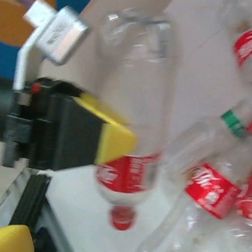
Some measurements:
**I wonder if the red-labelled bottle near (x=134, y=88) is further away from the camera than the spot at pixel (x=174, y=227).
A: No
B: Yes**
A

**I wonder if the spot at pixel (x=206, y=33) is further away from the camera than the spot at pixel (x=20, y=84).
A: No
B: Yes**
B

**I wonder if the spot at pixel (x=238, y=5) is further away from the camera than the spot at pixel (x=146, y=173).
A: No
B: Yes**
B

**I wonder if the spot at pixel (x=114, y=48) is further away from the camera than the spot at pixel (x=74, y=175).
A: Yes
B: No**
B

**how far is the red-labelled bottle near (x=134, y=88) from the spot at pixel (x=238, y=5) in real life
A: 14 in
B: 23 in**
A

